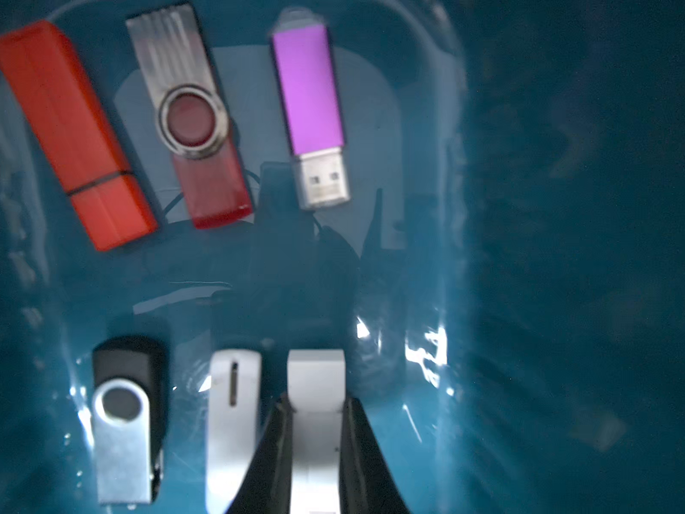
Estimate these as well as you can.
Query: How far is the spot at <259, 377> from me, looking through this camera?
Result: 9.3cm.
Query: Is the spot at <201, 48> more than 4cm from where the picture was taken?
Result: Yes.
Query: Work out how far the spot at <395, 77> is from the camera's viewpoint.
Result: 8.8cm.
